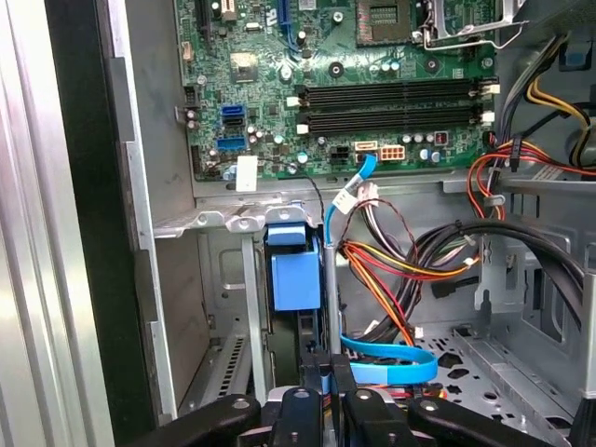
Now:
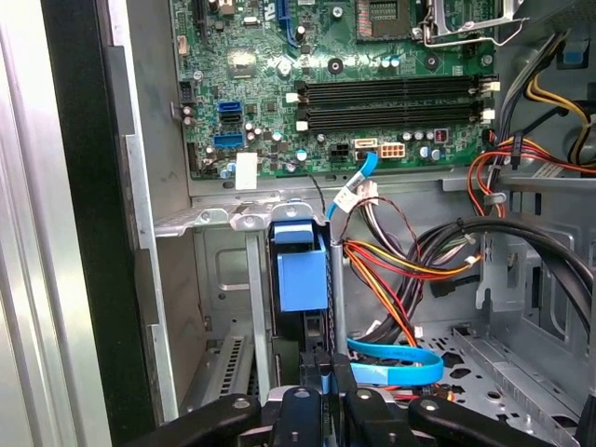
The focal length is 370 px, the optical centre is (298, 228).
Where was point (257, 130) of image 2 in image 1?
[259, 133]
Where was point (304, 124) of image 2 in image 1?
[305, 127]
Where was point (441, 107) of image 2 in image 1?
[441, 110]
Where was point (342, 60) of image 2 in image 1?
[342, 64]
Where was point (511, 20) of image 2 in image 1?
[511, 23]
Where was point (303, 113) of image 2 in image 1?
[303, 116]
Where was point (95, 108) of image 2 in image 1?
[97, 116]
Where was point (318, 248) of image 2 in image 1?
[312, 249]
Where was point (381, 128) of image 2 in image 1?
[381, 130]
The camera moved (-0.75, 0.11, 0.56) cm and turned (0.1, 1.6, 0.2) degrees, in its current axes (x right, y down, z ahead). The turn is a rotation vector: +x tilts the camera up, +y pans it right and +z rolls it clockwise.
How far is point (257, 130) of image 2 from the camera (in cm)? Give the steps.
In image 1: (259, 133)
Lens distortion: small
Corrected for the turn = (259, 133) rotated by (-0.1, -1.6, -0.2) degrees = (248, 134)
Disparity in x = 248 - 257 = -9 px, too small to triangulate
Estimated depth: about 27.6 cm
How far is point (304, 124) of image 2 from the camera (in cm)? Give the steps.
In image 1: (305, 127)
Lens distortion: small
Corrected for the turn = (305, 127) rotated by (-0.1, -1.6, -0.2) degrees = (294, 128)
Disparity in x = 294 - 304 = -10 px
Pixels from centre = 294 - 298 = -4 px
Depth = (focal length * move right - pixels from centre * move ahead) / disparity = (370 * (-0.75) - (-4) * 0.56) / (-10) = (-277.5 - (-2.24)) / (-10) = -275.26 / (-10) = 27.5 cm
